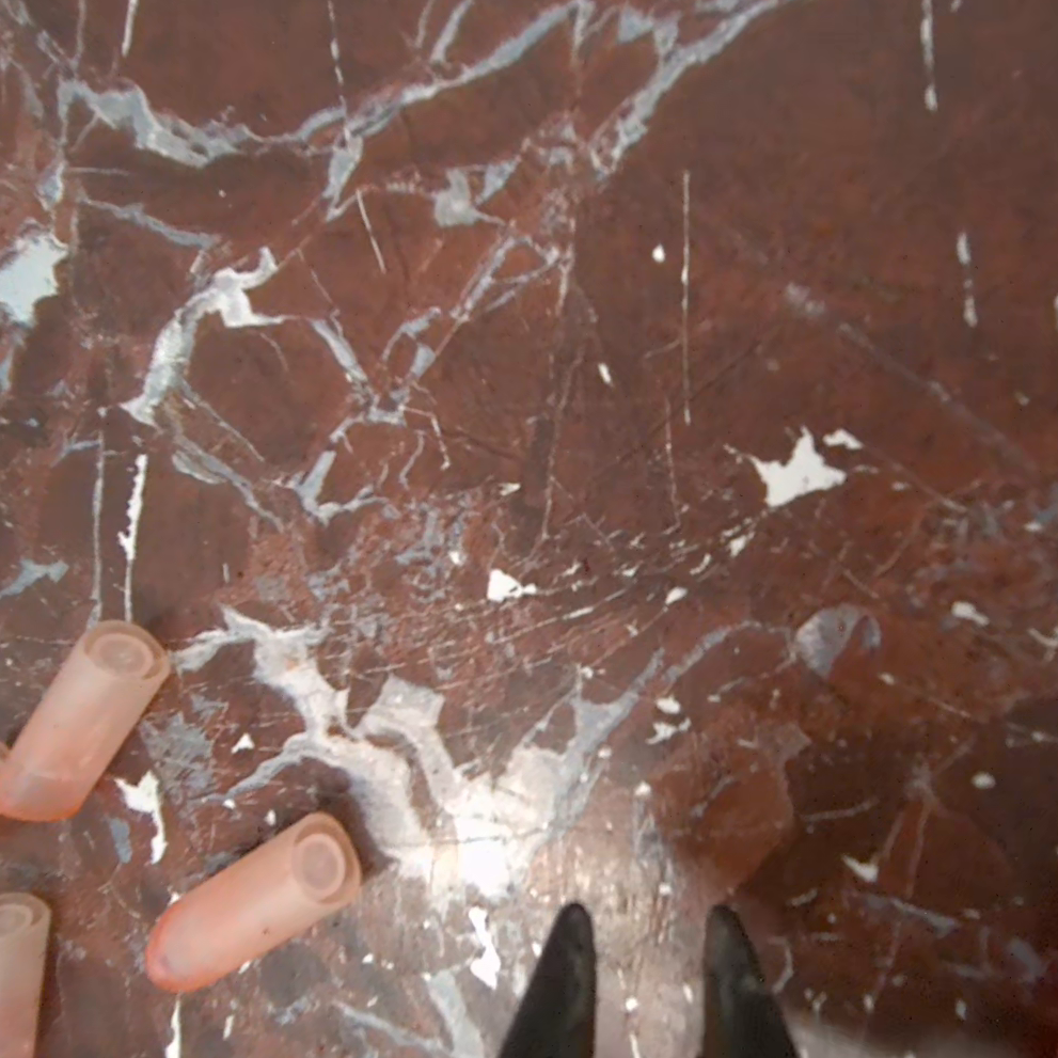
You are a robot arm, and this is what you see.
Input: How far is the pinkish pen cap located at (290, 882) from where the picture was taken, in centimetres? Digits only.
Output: 11.9
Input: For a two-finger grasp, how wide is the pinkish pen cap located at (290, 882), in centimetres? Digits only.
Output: 1.5
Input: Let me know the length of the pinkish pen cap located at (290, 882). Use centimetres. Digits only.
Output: 4.3
